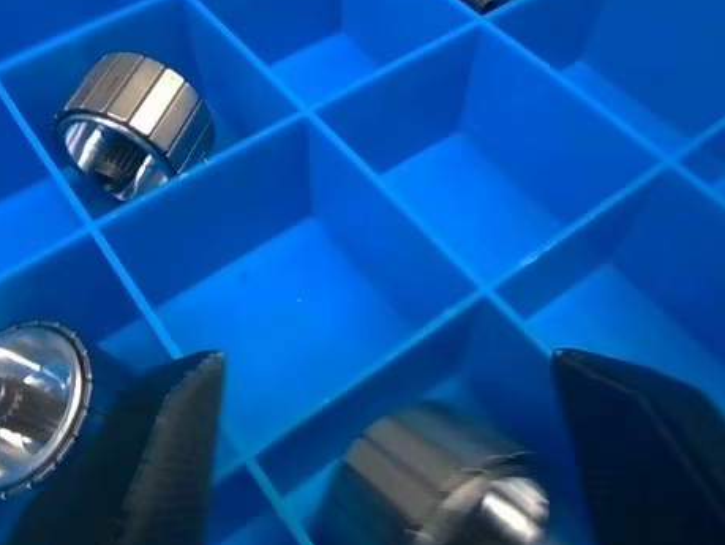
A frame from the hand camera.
distance camera to point <619, 436> ... 8.1 cm.
range to point <406, 420> ... 11.0 cm.
point <659, 381> depth value ... 8.1 cm.
farther from lens, point <529, 46> or point <403, 206> ... Point <529, 46>.
distance from camera to point <433, 139> ... 17.2 cm.
camera range to point <163, 458> ... 6.9 cm.
distance point <433, 139> to point <403, 206> ... 5.3 cm.
